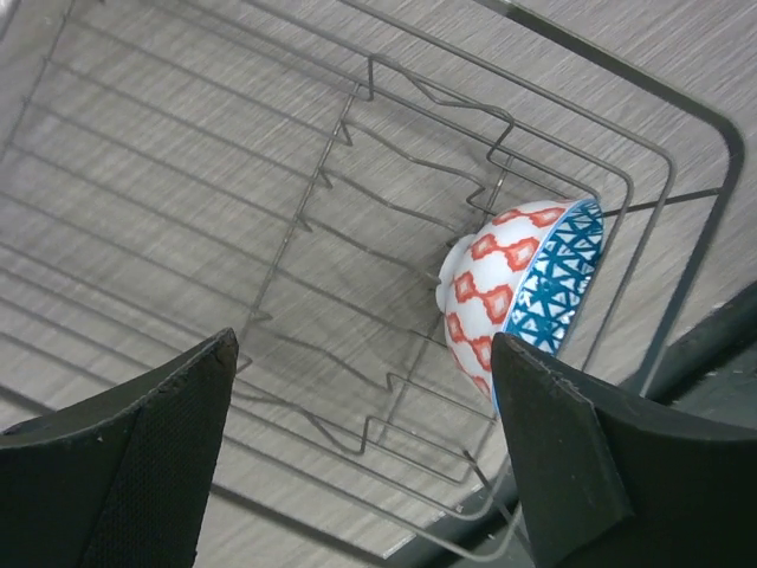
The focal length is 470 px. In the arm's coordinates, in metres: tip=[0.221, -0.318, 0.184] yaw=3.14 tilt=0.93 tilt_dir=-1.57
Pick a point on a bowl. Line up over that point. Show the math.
Bowl: at (516, 277)
Spot straight below the gripper: (373, 326)
Offset right in the picture ≈ 0.061 m
Offset up in the picture ≈ 0.024 m
Picture right, in the arm's axes = (cos(yaw), sin(yaw)) = (cos(3.14), sin(3.14)) = (-1.000, 0.002)
Picture up, in the arm's axes = (-sin(yaw), cos(yaw)) = (-0.002, -1.000)
Move = offset right × picture right + offset up × picture up = 0.061 × (-1.000, 0.002) + 0.024 × (-0.002, -1.000) = (-0.061, -0.024) m
Goal = tip + move = (0.221, -0.318) + (-0.061, -0.024) = (0.160, -0.342) m
Length of the move = √((-0.061)² + (-0.024)²) = 0.066 m
Lined up to begin with (within 0.02 m)? 0.066 ≥ 0.02, so no
